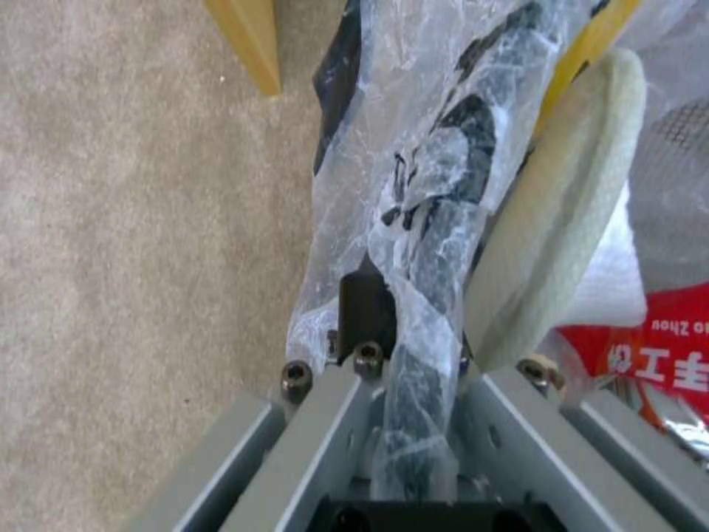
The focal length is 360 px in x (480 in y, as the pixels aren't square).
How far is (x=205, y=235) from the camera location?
1.561 feet

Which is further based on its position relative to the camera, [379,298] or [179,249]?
[179,249]

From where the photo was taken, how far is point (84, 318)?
0.497 meters

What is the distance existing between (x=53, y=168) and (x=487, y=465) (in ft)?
2.221

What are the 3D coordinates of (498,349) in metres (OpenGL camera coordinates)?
(0.053, -0.022, -0.131)

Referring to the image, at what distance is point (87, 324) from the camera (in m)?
0.494

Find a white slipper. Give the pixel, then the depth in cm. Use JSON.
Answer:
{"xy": [562, 207], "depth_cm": 12.2}

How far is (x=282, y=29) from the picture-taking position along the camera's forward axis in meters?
0.487

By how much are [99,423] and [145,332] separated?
0.110m

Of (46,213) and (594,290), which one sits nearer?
(594,290)

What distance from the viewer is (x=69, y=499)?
46.7 centimetres

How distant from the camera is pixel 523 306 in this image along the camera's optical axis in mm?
127

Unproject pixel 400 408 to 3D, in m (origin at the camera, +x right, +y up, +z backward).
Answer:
(0.012, -0.028, -0.095)

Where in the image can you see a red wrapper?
(664, 355)

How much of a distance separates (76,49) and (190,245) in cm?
32.7

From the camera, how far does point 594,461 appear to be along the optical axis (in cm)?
6.9

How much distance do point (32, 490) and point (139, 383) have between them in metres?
0.188

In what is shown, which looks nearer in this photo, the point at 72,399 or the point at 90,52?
the point at 72,399

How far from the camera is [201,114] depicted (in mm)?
499
